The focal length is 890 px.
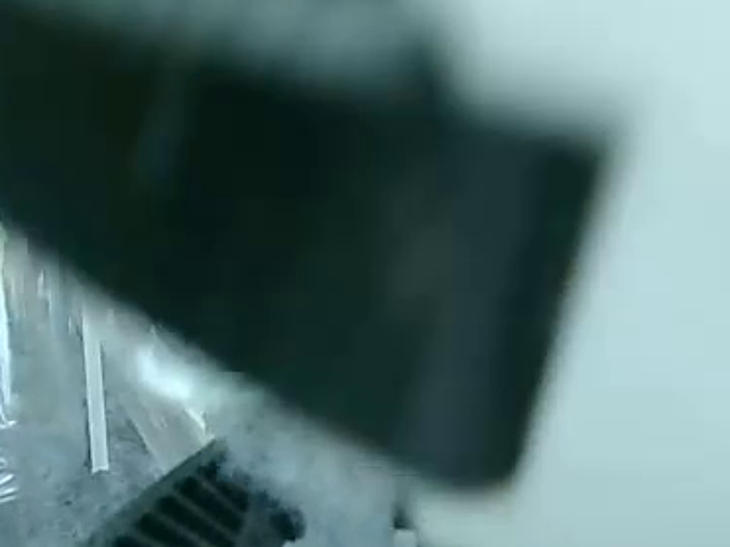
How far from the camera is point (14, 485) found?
187mm

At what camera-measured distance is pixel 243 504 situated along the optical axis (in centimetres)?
10.8

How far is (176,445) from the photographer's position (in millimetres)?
201

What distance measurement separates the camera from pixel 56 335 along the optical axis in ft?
0.683

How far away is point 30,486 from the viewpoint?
18.8cm

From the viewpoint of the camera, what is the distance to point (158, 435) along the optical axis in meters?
0.202

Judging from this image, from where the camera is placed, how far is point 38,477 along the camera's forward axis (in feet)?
0.621

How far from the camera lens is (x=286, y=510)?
112 mm

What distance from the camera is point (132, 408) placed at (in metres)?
0.204
